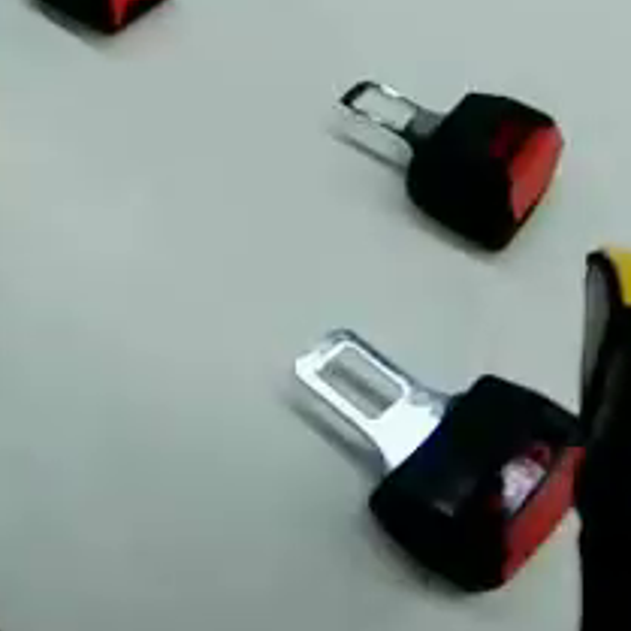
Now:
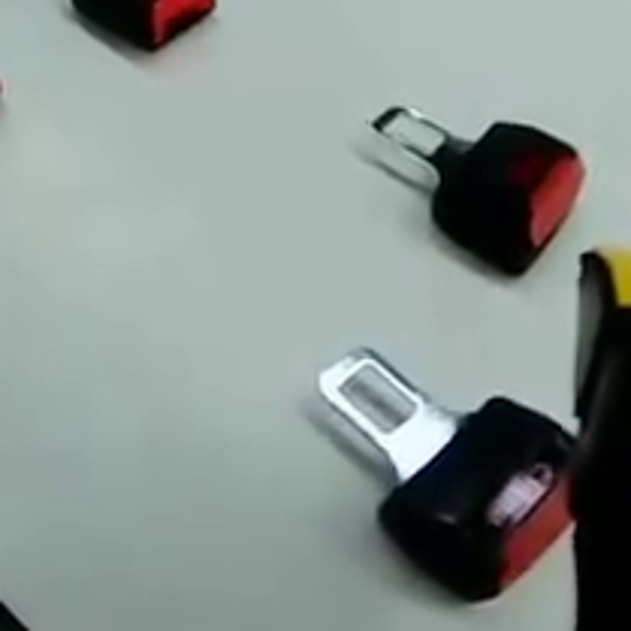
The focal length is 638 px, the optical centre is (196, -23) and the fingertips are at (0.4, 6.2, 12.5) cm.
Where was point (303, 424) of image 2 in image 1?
[284, 412]
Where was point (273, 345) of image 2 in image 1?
[250, 333]
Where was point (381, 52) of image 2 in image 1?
[348, 29]
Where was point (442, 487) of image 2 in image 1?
[435, 473]
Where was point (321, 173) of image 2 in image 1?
[290, 154]
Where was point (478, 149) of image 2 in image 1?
[451, 122]
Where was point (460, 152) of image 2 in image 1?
[432, 126]
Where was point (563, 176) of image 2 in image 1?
[540, 147]
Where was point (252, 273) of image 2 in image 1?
[222, 257]
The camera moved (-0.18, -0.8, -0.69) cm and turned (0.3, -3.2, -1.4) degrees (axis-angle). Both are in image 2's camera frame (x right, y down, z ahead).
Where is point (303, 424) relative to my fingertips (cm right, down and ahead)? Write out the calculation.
In image 1: (284, 412)
Lens distortion: too large to triangulate
Depth: about 15.4 cm
Right of the camera: about 3.2 cm
Down from the camera: about 13.3 cm
Offset = (right, down, depth) - fingertips = (3.2, 13.3, 15.4) - (0.4, 6.2, 12.5) = (2.8, 7.1, 2.9) cm
Between the fingers? no
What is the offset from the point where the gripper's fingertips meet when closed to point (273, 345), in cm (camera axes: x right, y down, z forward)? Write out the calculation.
In image 1: (250, 333)
Lens distortion: too large to triangulate
Depth: about 17.9 cm
Right of the camera: about 2.5 cm
Down from the camera: about 11.8 cm
Offset = (right, down, depth) - fingertips = (2.5, 11.8, 17.9) - (0.4, 6.2, 12.5) = (2.1, 5.6, 5.4) cm
Between the fingers? no
